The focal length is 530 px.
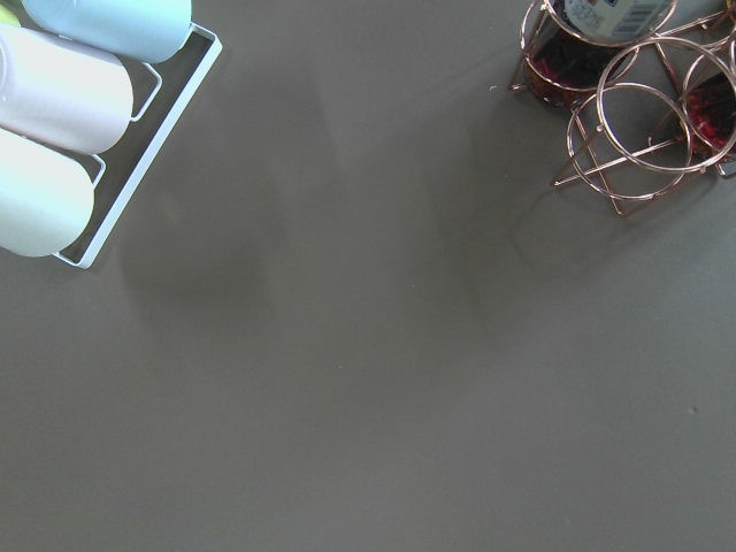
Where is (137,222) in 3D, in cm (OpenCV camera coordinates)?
(-19.3, -4.7, 44.7)

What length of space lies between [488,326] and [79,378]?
1.077 feet

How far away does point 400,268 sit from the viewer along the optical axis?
0.429 metres

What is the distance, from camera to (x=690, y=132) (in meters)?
0.399

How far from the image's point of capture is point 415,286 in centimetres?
42.6

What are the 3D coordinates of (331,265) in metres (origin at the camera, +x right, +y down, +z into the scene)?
(-0.030, -0.011, 0.432)

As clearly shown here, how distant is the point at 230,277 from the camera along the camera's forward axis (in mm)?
435

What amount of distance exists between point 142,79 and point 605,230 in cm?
40.8

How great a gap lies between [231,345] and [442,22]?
32.5 cm

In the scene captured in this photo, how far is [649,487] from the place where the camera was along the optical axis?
0.393m

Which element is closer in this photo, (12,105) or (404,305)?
(12,105)

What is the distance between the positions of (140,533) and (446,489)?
0.773 ft

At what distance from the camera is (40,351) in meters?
0.435

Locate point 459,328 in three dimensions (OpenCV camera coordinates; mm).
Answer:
(71, 39, 419)

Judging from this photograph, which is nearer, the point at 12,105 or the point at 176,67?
the point at 12,105

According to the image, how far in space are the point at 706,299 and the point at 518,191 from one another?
16.6cm

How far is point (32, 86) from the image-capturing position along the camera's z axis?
1.028 feet

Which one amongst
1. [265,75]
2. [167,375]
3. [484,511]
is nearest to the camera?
[484,511]

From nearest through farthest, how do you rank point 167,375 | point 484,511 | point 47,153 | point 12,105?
point 12,105
point 47,153
point 484,511
point 167,375

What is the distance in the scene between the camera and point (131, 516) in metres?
0.410

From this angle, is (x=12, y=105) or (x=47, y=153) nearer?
(x=12, y=105)

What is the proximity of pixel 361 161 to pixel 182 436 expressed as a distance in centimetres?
26.2

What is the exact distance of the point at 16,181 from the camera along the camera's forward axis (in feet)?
1.019
